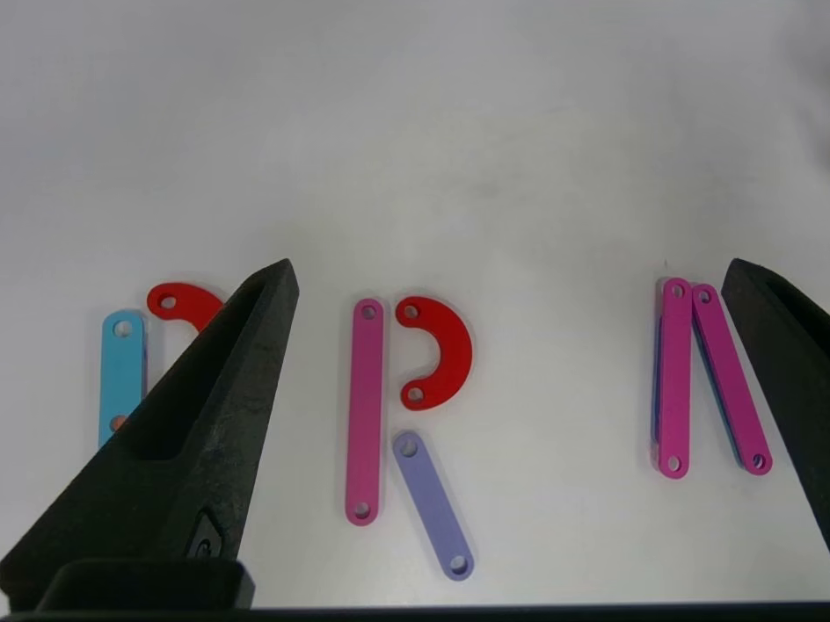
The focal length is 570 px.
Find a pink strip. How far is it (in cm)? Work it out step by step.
Position in the image: (736, 401)
Edges: (697, 284), (760, 474)
Span in pixels = √((760 − 697)² + (474 − 284)²) = 200 px
Actual span ≈ 12.9 cm
Distance from the camera = focal length × actual span ÷ span in pixels = 570 × 12.9 ÷ 200 = 36.8 cm
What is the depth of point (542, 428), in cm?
35.1
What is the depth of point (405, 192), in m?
0.370
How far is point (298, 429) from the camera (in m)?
0.323
